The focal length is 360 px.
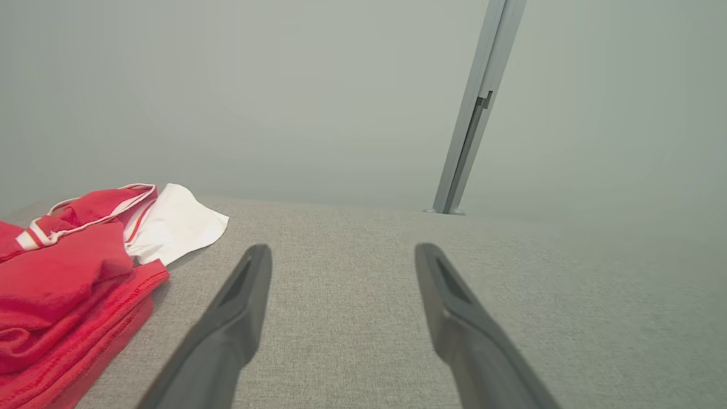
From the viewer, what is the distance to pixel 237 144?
71.9 centimetres

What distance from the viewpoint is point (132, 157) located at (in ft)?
2.30

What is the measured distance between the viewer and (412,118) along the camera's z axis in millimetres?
742

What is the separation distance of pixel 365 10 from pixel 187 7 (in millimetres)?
300

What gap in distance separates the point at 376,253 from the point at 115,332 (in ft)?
0.77

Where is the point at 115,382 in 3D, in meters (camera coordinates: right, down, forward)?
(-0.152, 0.109, 0.206)

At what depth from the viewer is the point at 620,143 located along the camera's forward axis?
0.82 metres

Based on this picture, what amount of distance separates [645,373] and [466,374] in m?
0.31

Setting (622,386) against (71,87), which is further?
(71,87)

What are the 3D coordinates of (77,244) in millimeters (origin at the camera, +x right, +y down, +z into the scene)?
(-202, 28, 244)

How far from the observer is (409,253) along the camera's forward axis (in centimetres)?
38.6

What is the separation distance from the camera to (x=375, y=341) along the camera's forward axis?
264 mm

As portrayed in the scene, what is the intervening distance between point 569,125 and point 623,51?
165 millimetres

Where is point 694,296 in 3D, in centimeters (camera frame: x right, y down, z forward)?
(37.4, 10.4, 40.1)

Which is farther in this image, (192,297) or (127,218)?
(127,218)

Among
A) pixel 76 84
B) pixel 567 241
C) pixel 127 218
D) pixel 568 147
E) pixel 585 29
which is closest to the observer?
pixel 127 218

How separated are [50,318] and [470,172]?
0.77 m

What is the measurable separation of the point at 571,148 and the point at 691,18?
0.32m

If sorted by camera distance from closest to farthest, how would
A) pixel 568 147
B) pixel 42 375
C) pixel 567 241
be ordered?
1. pixel 42 375
2. pixel 567 241
3. pixel 568 147

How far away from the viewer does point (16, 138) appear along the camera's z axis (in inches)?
25.72

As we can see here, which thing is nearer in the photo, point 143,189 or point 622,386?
point 622,386

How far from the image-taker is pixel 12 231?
10.78 inches

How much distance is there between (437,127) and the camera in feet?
2.48
